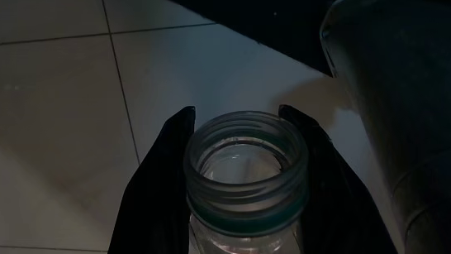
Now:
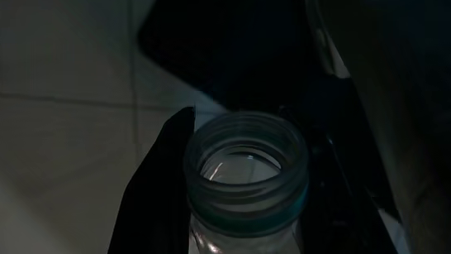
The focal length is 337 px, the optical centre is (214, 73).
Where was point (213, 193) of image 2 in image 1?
on the gripper
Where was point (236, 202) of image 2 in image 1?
on the gripper
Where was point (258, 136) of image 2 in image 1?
moved
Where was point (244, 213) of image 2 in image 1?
on the gripper
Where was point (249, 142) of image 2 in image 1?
moved
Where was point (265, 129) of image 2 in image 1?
on the gripper
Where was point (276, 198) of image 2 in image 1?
on the gripper
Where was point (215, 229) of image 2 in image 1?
on the gripper
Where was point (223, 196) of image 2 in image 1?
on the gripper
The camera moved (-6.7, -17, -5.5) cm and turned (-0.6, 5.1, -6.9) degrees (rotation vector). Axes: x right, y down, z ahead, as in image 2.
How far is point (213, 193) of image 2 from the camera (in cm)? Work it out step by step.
In image 1: it moves with the camera, so can't triangulate
Depth by eye ~ 6.8 cm
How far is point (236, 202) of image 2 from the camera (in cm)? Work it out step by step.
In image 1: it moves with the camera, so can't triangulate
Depth by eye ~ 6.8 cm
